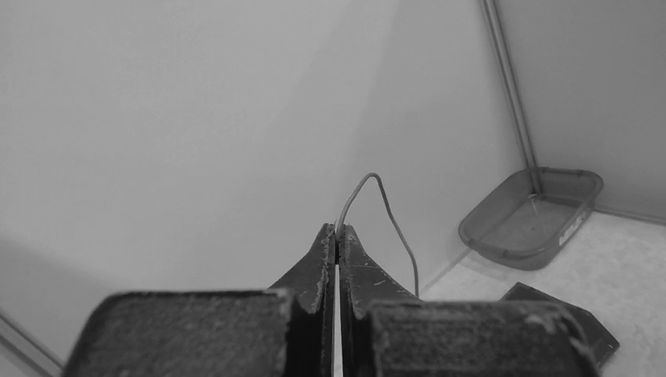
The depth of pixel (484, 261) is 910 mm.
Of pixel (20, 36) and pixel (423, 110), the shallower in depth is pixel (20, 36).
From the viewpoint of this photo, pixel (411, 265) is 910 mm away.
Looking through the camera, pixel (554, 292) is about 740 mm away.
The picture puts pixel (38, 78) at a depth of 500 mm.
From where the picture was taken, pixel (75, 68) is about 517 mm away.
